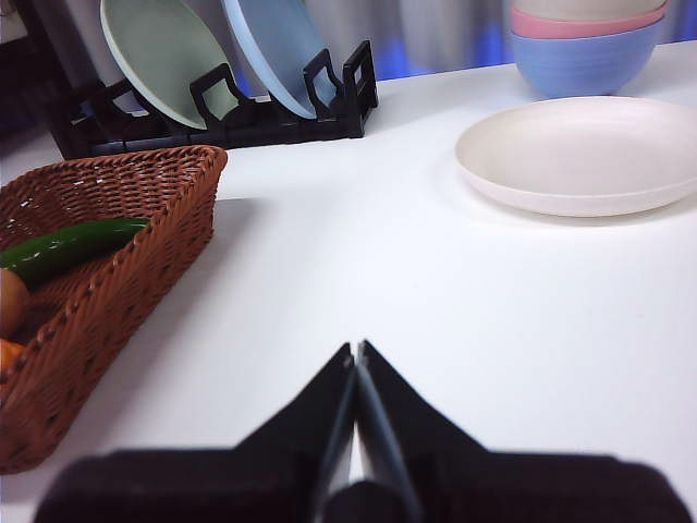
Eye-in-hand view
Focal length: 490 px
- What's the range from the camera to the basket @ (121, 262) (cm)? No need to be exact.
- 28 cm.
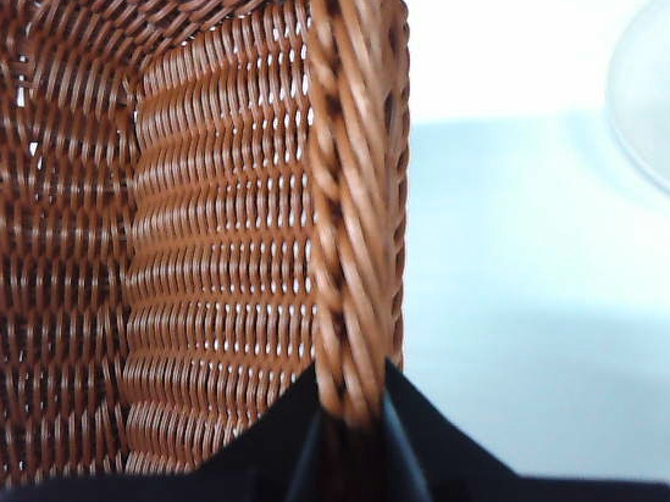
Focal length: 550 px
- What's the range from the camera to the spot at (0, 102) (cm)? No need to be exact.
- 23 cm.
